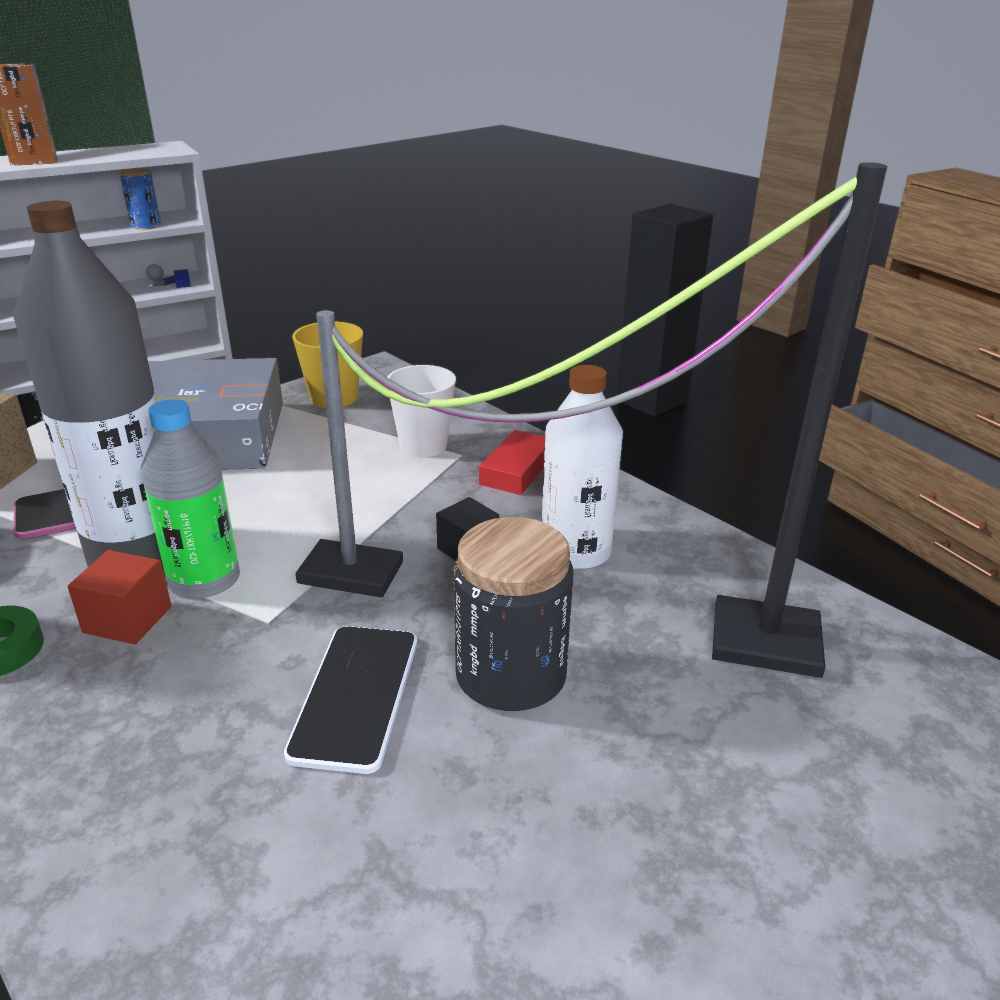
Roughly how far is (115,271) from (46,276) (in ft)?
5.467

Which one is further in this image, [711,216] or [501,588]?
[711,216]

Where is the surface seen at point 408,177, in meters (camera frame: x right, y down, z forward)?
(-0.537, -1.894, 5.214)

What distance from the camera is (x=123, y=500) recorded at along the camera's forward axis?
74.2 cm

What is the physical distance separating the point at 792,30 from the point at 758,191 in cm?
49.4

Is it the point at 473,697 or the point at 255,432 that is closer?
the point at 473,697

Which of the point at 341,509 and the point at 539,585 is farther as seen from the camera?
the point at 341,509

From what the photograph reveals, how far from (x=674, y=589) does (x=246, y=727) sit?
37.4cm

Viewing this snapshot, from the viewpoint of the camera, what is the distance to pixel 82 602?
0.702m

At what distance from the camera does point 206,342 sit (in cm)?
225.3

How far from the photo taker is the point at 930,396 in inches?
75.10

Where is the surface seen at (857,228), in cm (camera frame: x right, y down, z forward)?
(21.6, -16.4, 53.6)

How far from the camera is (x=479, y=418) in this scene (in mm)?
674

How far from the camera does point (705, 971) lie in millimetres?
492

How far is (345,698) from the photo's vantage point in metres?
0.653

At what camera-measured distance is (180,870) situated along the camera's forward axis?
541mm

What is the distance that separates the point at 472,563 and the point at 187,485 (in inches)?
10.06

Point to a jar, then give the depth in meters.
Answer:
[512,613], 0.598 meters
